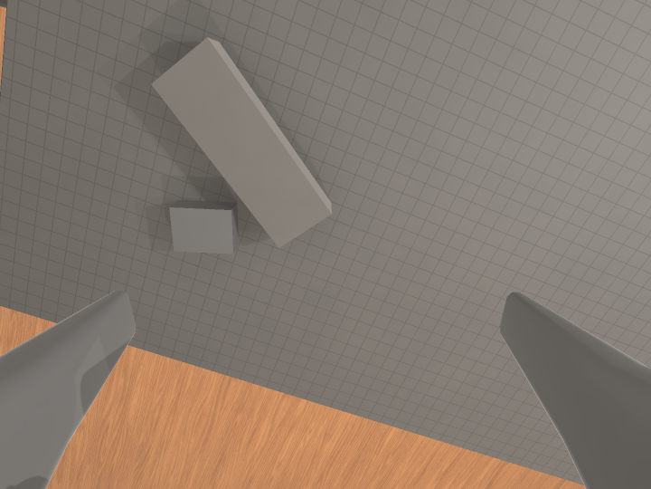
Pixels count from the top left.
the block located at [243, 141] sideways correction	50mm left
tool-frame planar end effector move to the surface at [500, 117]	128mm right and 17mm up
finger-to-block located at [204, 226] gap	216mm
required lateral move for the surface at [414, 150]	Right
